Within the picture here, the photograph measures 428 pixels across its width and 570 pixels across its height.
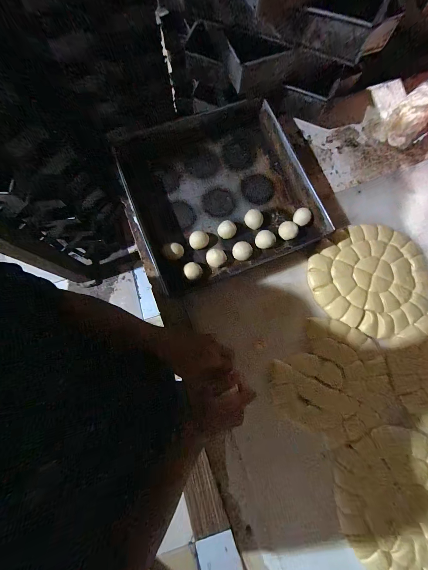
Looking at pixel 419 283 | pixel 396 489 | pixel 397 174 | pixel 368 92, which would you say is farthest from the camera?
pixel 368 92

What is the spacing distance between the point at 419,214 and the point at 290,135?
0.413m

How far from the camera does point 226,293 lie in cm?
57.5

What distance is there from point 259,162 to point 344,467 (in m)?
0.754

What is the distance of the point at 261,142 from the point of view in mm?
641

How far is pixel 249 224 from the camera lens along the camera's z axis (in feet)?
1.964

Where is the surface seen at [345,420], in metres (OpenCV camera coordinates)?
(0.283, 0.291, 0.495)

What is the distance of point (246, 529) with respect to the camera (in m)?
0.476

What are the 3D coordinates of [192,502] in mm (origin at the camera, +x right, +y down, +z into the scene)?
(-108, 1113, 1178)

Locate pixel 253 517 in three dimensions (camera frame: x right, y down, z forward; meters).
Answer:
(0.081, 0.486, 0.480)

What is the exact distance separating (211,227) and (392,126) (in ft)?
1.923

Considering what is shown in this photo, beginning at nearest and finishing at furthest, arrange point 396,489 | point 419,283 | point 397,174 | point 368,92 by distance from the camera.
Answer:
1. point 396,489
2. point 419,283
3. point 397,174
4. point 368,92

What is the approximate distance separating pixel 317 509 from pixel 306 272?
0.504 m

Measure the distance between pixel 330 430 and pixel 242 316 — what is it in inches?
11.99

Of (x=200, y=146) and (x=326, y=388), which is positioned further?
(x=200, y=146)

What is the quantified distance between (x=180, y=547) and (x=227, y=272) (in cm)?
154.3

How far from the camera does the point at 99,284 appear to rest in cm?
150.6

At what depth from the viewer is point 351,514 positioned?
461 millimetres

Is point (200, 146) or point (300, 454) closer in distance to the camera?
point (300, 454)

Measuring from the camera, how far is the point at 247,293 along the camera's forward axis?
1.876 ft

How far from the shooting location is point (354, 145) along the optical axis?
67.2cm

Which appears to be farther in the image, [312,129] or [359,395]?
[312,129]

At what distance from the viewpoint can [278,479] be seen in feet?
1.611
